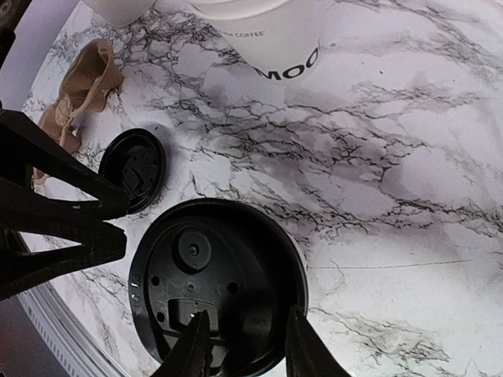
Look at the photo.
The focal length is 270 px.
L/R of the lid near 213,275 w.r.t. gripper: Left.
forward TCP travel left to the lid near 213,275: 1.6 cm.
